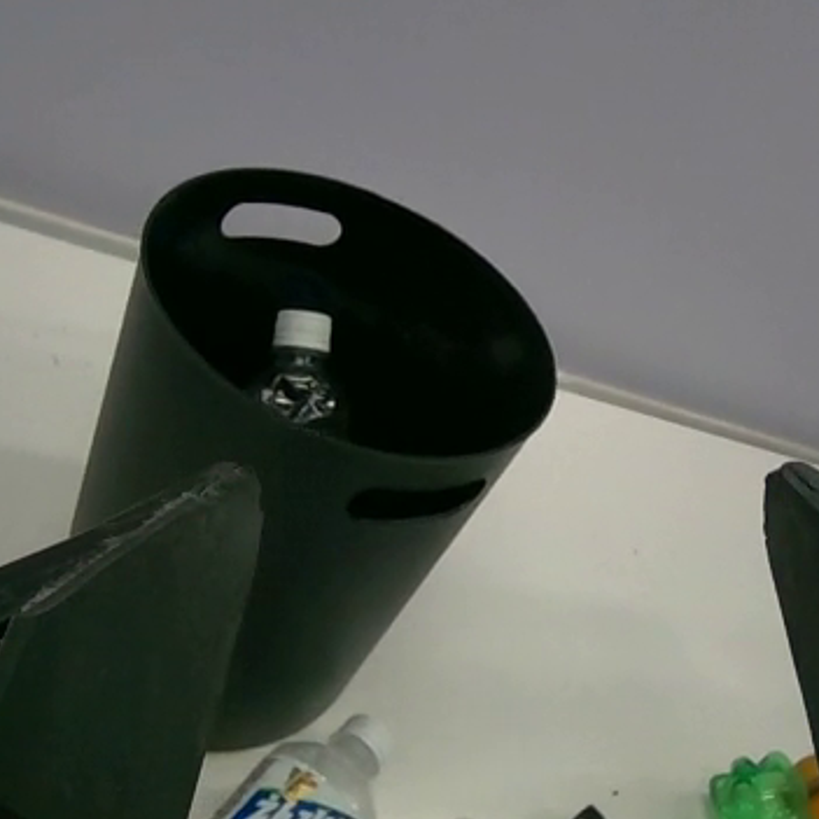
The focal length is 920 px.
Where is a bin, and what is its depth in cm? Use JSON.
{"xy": [444, 367], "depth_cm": 50.2}
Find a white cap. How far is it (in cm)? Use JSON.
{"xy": [299, 327], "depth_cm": 49.7}
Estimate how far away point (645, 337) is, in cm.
91.6
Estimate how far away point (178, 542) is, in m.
0.117
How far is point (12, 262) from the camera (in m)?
0.668
